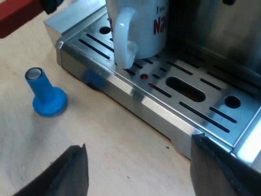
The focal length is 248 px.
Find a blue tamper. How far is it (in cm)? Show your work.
Location: (45, 96)
Edge pixels: (25, 76), (61, 112)
Size in the image = √((61 - 25)² + (112 - 76)²) = 51 px
Actual size ≈ 7.4 cm
Distance = focal length · actual size / size in the image = 248 · 7.4 / 51 = 36.0 cm
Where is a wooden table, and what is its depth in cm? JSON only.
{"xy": [122, 143], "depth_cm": 34.1}
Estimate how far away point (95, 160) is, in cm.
32.9
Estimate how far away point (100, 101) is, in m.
0.385
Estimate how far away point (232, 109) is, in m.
0.293
